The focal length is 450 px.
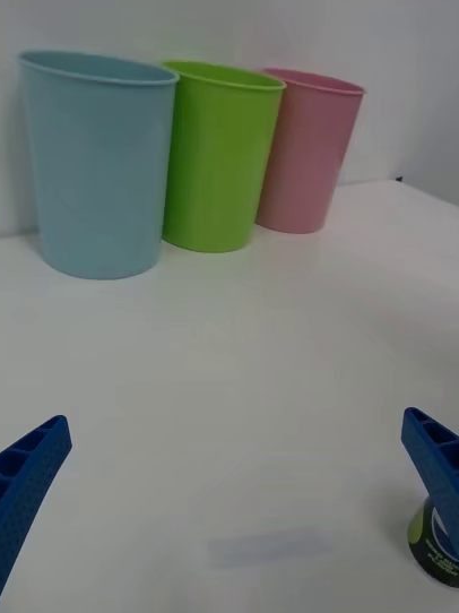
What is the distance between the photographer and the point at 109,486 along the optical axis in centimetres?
32.0

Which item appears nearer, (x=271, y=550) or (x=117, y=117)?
(x=271, y=550)

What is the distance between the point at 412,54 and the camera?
885mm

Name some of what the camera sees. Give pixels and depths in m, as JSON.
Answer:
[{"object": "can", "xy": [432, 543], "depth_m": 0.289}]

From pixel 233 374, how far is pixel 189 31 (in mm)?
468

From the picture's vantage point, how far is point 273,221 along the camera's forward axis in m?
0.720

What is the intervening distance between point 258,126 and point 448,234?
1.576 feet

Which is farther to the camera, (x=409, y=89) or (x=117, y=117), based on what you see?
(x=409, y=89)

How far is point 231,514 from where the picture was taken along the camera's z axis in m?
0.316

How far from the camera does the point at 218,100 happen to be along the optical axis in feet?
1.681

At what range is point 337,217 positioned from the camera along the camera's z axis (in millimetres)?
819

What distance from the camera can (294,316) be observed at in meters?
0.532

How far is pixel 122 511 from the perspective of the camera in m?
0.307

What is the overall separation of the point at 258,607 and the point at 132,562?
3.23 inches

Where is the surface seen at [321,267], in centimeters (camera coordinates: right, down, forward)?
(13.5, -5.7, 64.5)

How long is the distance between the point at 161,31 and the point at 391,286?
46.3 cm

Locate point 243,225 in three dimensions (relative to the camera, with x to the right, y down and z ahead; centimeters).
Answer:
(2.0, -11.6, 63.4)
